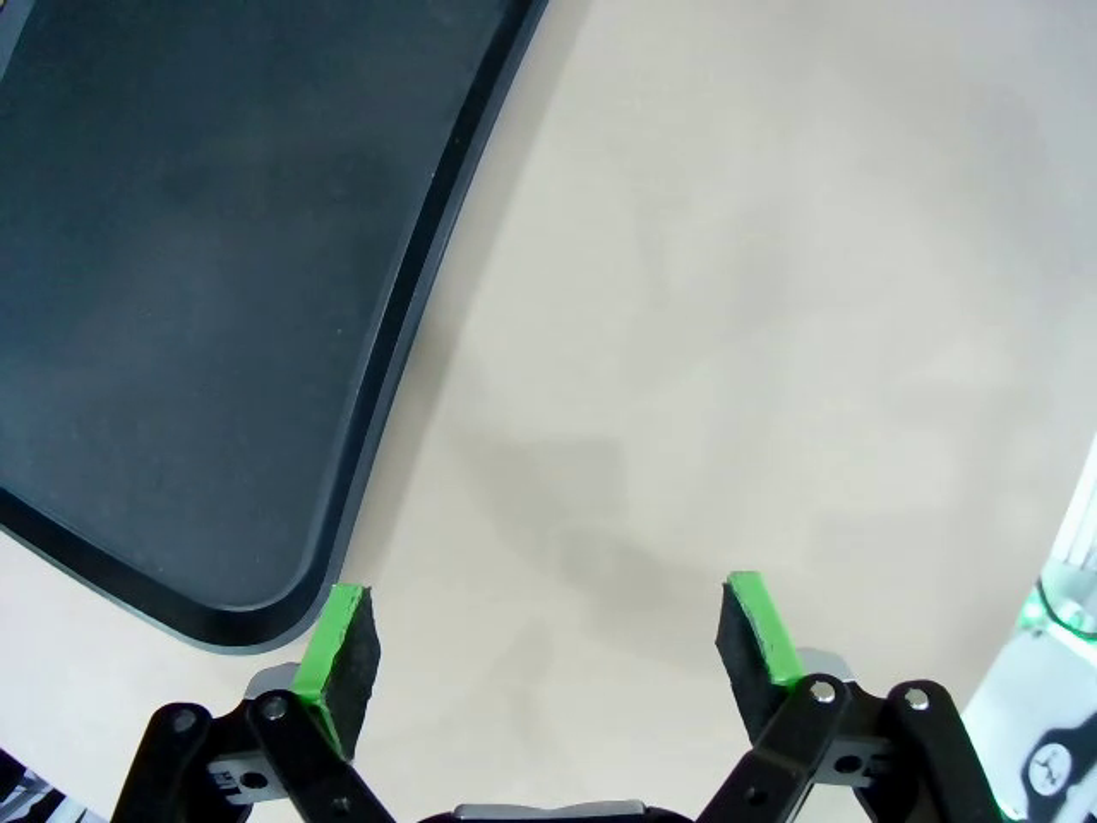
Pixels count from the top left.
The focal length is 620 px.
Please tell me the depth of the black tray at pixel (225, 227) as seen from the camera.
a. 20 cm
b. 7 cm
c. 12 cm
a.
